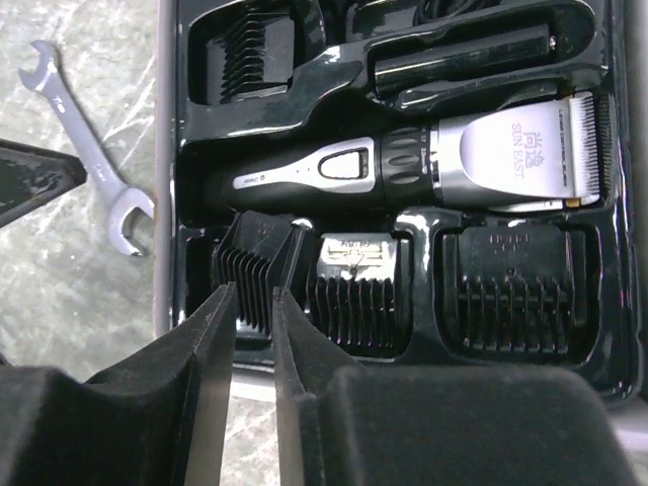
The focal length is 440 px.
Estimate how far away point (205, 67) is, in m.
0.235
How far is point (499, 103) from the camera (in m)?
0.173
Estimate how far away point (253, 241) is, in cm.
20.8
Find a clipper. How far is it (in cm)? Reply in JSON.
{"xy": [506, 161], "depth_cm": 16.7}
